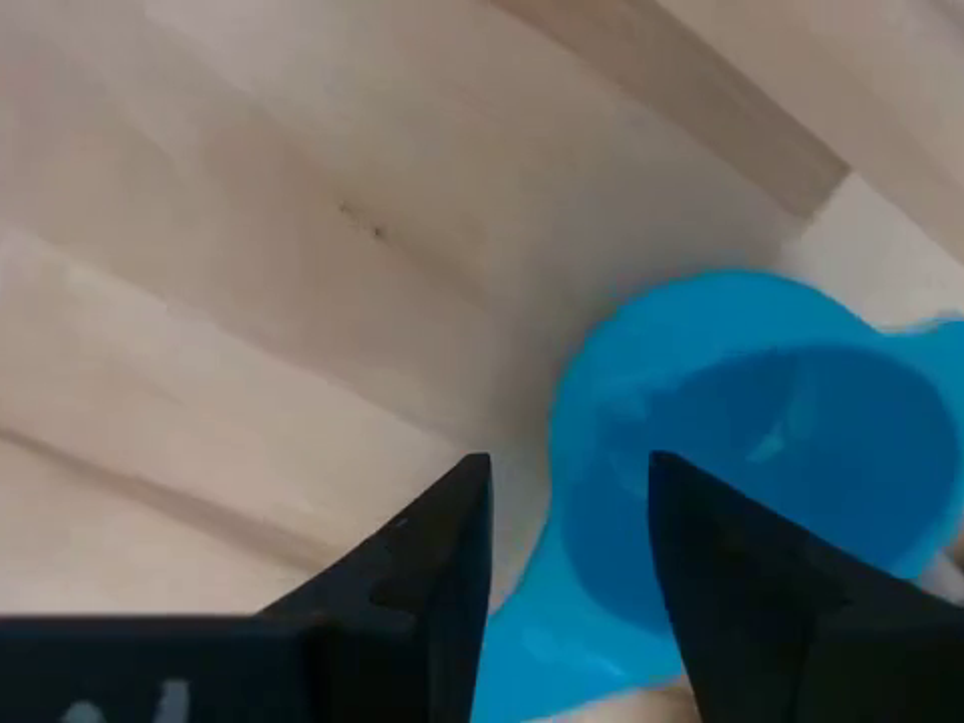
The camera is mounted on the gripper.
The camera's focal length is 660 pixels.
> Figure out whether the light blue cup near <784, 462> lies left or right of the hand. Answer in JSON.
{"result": "right"}
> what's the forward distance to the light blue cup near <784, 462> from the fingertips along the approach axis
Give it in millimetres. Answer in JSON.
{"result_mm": 29}
